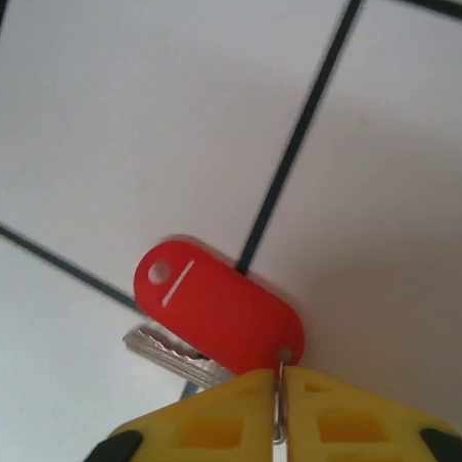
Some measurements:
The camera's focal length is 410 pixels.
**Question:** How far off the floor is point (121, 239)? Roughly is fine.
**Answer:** about 0cm

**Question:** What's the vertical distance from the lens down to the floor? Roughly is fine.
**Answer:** about 10cm

